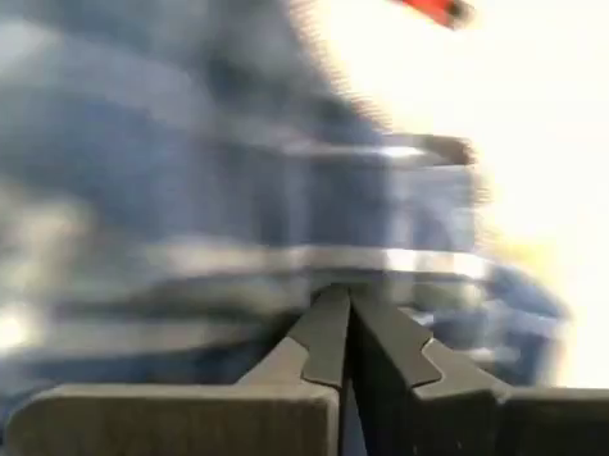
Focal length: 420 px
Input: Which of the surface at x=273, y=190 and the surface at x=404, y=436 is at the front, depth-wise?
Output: the surface at x=404, y=436
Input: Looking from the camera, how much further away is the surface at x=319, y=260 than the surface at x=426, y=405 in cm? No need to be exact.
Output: 5 centimeters
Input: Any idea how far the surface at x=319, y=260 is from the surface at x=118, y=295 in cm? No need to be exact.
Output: 5 centimeters
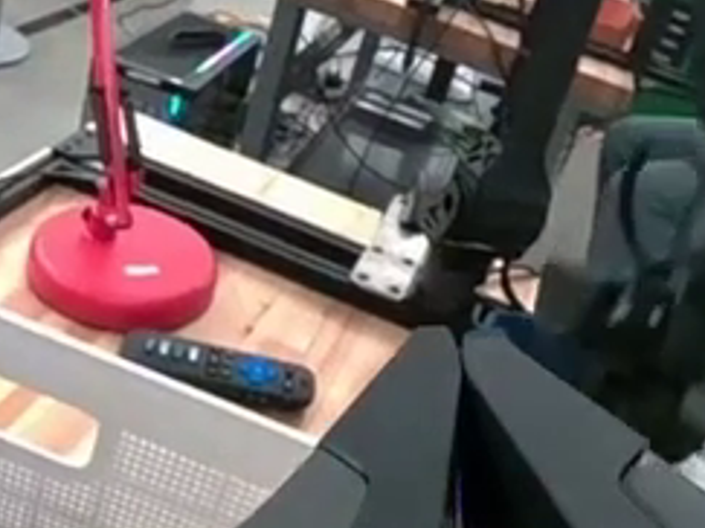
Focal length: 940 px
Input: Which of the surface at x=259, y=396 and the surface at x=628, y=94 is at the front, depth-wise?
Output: the surface at x=259, y=396
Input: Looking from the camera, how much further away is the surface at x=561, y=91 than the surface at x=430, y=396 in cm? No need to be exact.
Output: 62 centimeters
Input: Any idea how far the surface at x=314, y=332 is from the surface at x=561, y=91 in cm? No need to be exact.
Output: 27 centimeters
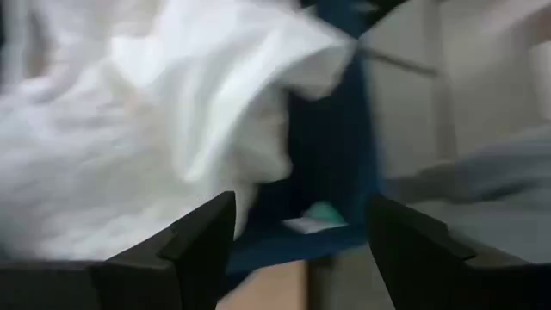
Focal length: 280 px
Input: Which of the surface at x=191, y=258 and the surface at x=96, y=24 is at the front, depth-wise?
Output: the surface at x=191, y=258
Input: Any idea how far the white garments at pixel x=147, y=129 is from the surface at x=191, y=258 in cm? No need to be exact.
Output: 13 centimeters
